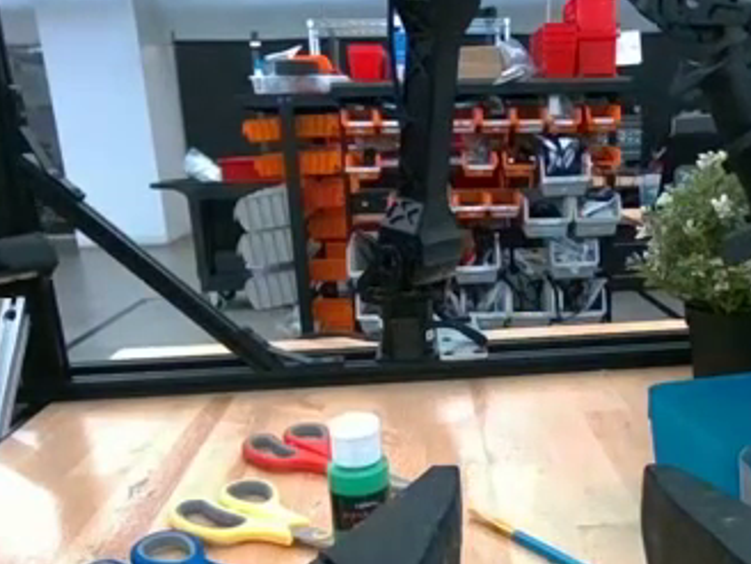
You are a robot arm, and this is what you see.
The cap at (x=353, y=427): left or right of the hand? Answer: Left
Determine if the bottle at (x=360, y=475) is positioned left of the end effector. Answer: Yes
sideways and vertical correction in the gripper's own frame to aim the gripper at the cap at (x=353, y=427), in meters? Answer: 0.077 meters to the left, 0.111 meters down
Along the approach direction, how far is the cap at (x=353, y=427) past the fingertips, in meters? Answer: ~0.260 meters
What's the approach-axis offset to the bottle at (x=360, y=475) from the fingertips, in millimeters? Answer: ~251 millimeters
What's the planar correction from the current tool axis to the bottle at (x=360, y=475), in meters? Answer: 0.073 meters to the left, 0.135 meters down
